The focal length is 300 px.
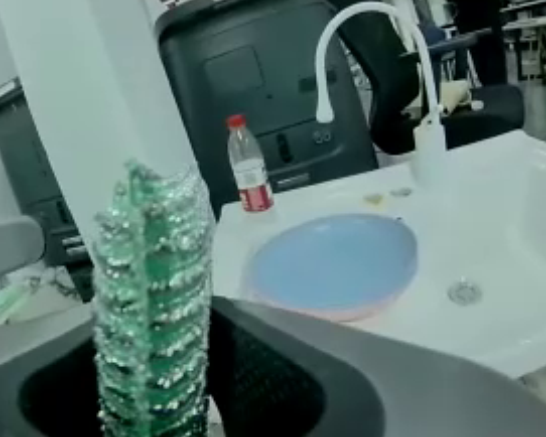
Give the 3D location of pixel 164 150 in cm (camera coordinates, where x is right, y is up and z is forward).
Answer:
(-20.5, 12.9, 54.7)

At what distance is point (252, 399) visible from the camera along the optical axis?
0.302 ft

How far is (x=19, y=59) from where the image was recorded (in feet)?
1.223

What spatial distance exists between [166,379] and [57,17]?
560 mm

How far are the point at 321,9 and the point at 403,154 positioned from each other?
0.686m

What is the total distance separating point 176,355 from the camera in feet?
0.239

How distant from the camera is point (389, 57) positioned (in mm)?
1155

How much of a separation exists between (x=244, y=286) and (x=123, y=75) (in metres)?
0.400

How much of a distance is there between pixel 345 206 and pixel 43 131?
2.002ft

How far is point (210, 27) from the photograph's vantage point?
72.0 cm

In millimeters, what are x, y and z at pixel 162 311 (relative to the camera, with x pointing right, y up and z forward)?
(-25, -23, 69)

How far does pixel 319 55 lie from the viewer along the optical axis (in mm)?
473

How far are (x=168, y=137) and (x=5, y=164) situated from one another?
794 millimetres

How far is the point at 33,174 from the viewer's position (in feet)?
2.725

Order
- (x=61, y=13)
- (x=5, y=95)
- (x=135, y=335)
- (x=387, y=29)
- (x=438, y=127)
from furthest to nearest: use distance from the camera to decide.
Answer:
(x=387, y=29)
(x=5, y=95)
(x=438, y=127)
(x=61, y=13)
(x=135, y=335)

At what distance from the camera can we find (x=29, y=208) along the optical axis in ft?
2.957

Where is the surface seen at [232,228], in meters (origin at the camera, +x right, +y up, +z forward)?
(-0.081, -0.022, 0.634)

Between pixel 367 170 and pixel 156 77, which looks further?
pixel 367 170

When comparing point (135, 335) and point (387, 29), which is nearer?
point (135, 335)

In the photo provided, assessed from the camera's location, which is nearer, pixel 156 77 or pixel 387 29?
pixel 156 77

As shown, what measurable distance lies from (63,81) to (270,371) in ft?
1.778

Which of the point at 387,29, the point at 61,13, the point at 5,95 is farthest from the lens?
the point at 387,29

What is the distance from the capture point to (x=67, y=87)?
1.319 ft
